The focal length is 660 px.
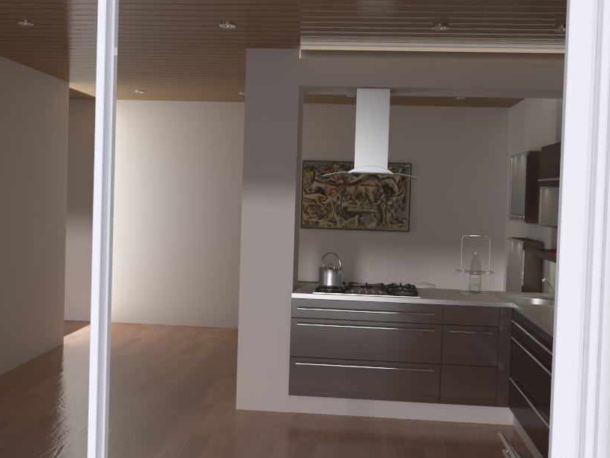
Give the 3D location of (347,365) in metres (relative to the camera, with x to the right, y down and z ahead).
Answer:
(0.31, 0.99, 4.84)

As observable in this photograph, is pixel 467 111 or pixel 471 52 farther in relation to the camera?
pixel 467 111

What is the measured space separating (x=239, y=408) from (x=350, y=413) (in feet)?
2.75

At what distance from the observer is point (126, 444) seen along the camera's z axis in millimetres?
4280

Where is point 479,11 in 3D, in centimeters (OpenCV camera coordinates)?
(99, -124, 374)

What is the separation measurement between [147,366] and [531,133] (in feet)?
13.4

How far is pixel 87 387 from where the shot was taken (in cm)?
546

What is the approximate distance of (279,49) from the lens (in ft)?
16.0

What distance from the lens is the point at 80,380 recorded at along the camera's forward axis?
566cm

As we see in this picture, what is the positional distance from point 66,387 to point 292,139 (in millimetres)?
2749

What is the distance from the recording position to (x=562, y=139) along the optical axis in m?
1.47

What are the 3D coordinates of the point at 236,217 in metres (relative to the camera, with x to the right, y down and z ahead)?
(-0.81, -0.14, 7.95)

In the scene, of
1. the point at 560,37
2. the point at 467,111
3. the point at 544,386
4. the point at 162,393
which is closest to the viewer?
the point at 544,386

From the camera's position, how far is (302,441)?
174 inches

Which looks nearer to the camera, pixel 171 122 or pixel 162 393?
pixel 162 393

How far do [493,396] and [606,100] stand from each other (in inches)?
148

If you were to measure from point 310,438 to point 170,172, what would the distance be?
4393mm

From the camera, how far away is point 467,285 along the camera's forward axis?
7.74m

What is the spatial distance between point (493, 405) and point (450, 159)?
3.58m

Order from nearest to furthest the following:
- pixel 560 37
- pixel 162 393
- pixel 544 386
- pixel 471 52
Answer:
pixel 544 386
pixel 560 37
pixel 471 52
pixel 162 393

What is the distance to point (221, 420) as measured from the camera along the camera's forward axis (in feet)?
15.7

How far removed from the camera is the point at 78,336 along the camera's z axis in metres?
7.33
